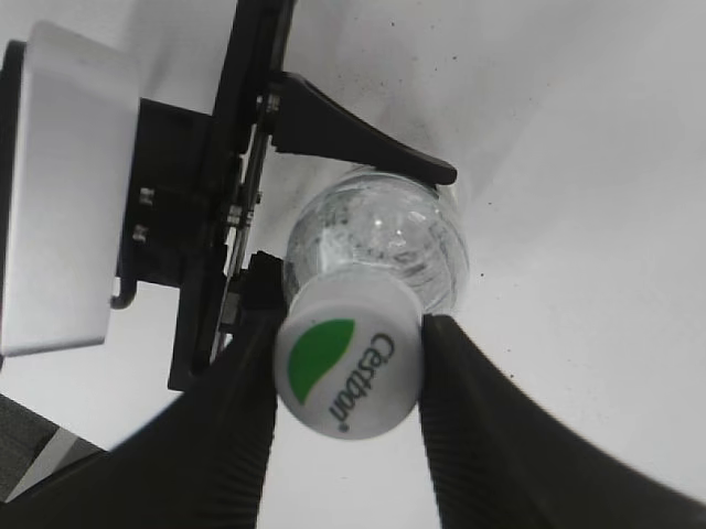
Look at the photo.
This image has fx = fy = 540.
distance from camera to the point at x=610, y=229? 259 mm.
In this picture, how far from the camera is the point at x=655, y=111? 245 mm.
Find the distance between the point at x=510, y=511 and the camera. 61 mm.
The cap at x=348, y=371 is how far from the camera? 104 mm.
